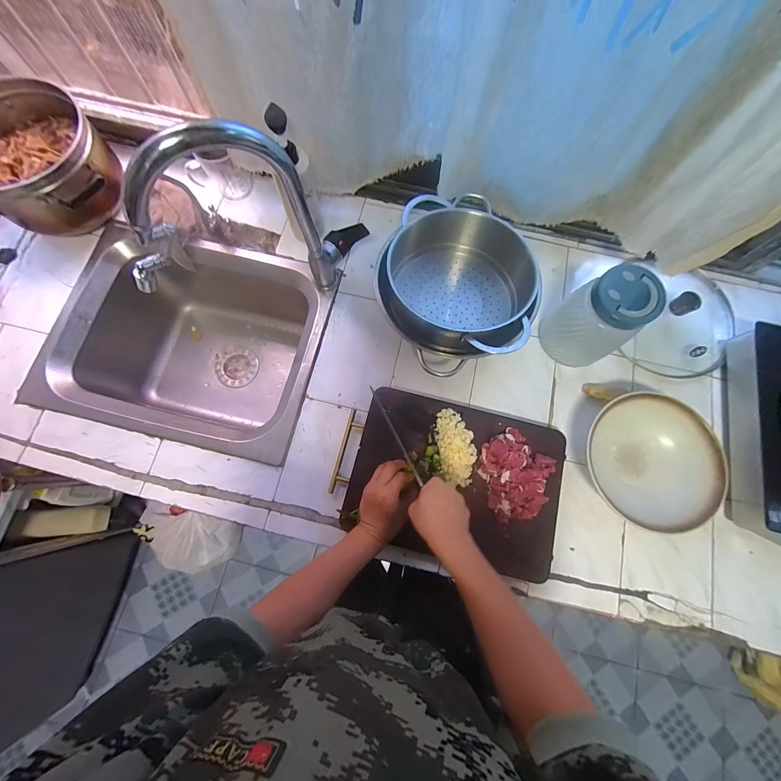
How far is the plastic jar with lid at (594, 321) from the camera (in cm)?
55.4
